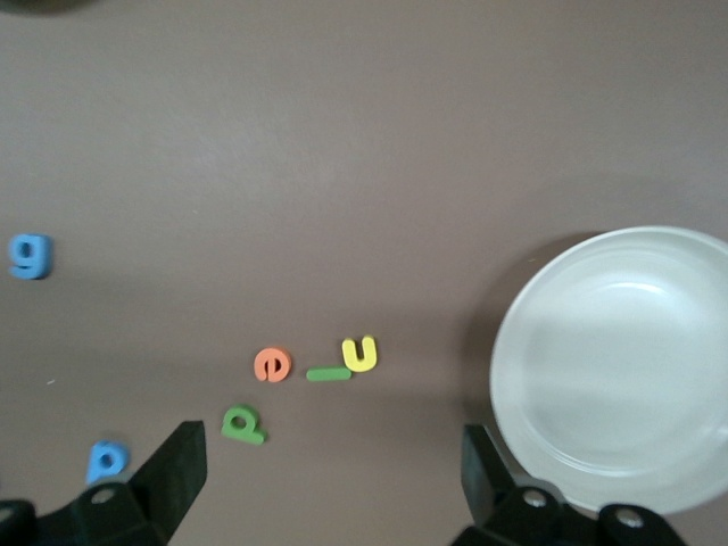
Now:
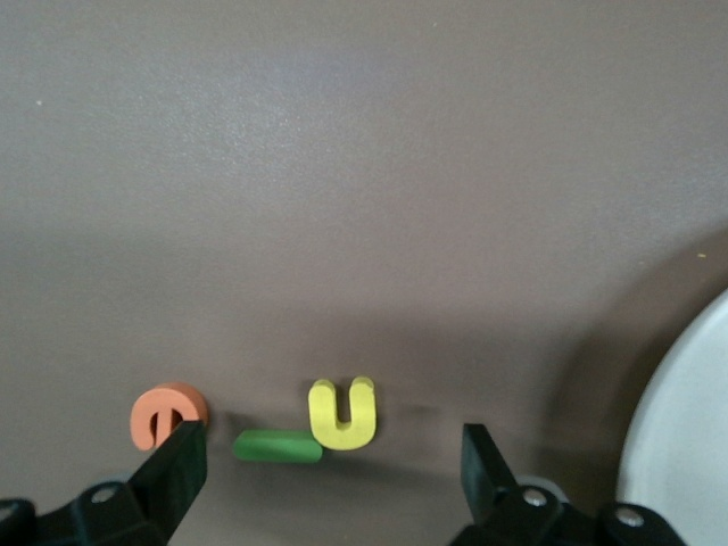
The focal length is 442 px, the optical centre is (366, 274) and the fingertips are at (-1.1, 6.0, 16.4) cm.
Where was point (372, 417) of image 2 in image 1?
[374, 354]
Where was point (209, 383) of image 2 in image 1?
[291, 344]
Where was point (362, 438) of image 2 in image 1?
[370, 364]
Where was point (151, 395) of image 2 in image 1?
[264, 352]
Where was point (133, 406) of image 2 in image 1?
[255, 359]
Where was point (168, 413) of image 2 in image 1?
[273, 360]
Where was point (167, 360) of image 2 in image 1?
[269, 334]
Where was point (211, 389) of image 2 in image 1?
[292, 347]
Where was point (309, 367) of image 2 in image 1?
[340, 332]
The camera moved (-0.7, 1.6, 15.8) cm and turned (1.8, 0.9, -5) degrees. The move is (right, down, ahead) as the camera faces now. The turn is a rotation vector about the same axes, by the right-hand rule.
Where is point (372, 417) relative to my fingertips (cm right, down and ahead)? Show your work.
Same point in image 1: (374, 354)
Lens distortion: small
Without the rotation = (374, 354) rotated by (-1.8, -0.9, 5) degrees = (359, 368)
Disparity in y = 368 - 417 = -49 px
Pixels from centre = 368 - 274 = 94 px
Depth = (focal length × move down - pixels from centre × move ahead) / disparity = (442 × 1.6 - 94 × 15.8) / (-49) = (707.2 - 1485.2) / (-49) = -778 / (-49) = 15.9 cm
Right of the camera = (x - centre x) × depth / focal length = (372 - 366) × 15.9 / 442 = 0.2 cm
Down from the camera = (y - centre y) × depth / focal length = (417 - 274) × 15.9 / 442 = 5.1 cm
Offset = (right, down, depth) - fingertips = (0.2, 5.1, 15.9) - (-1.1, 6.0, 16.4) = (1.3, -0.9, -0.5) cm
If I closed now, would that point be between the fingertips? yes
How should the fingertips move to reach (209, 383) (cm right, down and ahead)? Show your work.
Same point in image 1: (291, 344)
Lens distortion: small
Without the rotation = (291, 344) rotated by (-1.8, -0.9, 5) degrees = (277, 351)
Disparity in x = 277 - 209 = 68 px
Pixels from centre = 277 - 366 = -89 px
Depth = (focal length × move right - pixels from centre × move ahead) / disparity = (442 × (-0.7) - (-89) × 15.8) / 68 = (-309.4 - (-1406.2)) / 68 = 1096.8 / 68 = 16.1 cm
Right of the camera = (x - centre x) × depth / focal length = (209 - 366) × 16.1 / 442 = -5.7 cm
Down from the camera = (y - centre y) × depth / focal length = (383 - 274) × 16.1 / 442 = 4.0 cm
Offset = (right, down, depth) - fingertips = (-5.7, 4.0, 16.1) - (-1.1, 6.0, 16.4) = (-4.6, -2.0, -0.3) cm
If I closed now, would that point be between the fingertips? no
